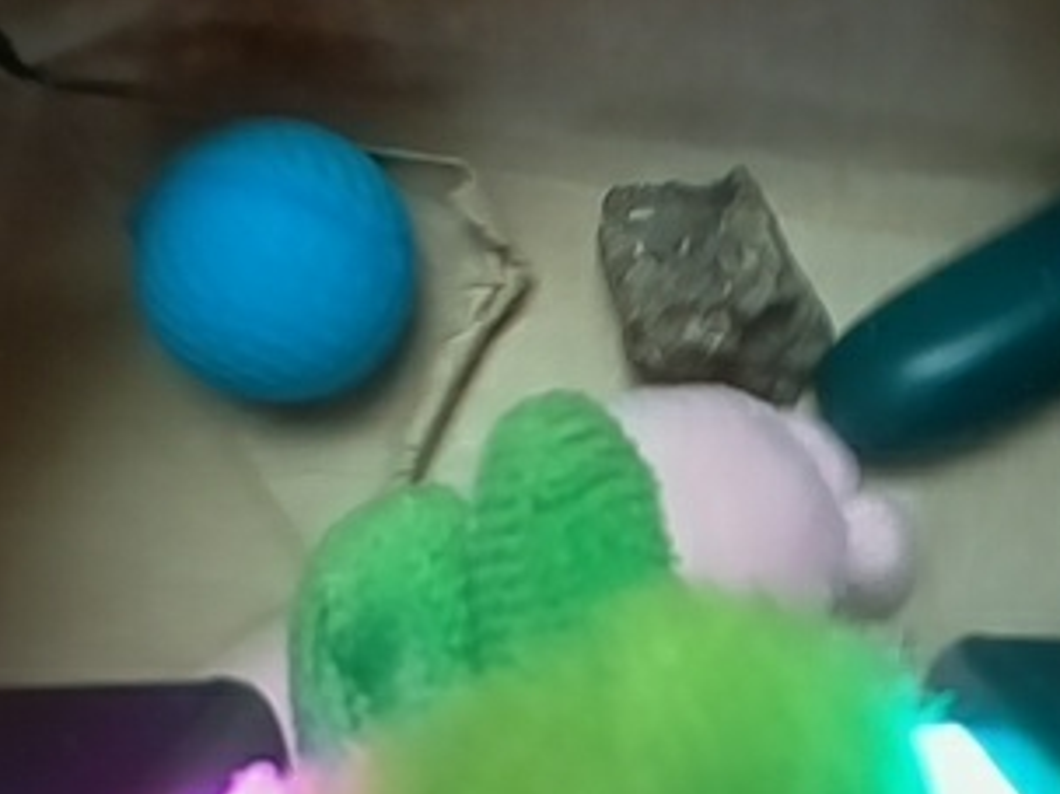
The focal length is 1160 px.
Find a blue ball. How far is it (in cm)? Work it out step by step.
Position in the image: (271, 229)
Opposite edges: (276, 124), (276, 403)
Apparent span = 403 - 124 = 279 px
Real span ~ 4.1 cm
Distance = focal length * real span / apparent span = 1160 * 4.1 / 279 = 17.0 cm
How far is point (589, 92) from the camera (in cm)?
20.3
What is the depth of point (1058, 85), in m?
0.186
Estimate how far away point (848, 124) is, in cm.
20.0
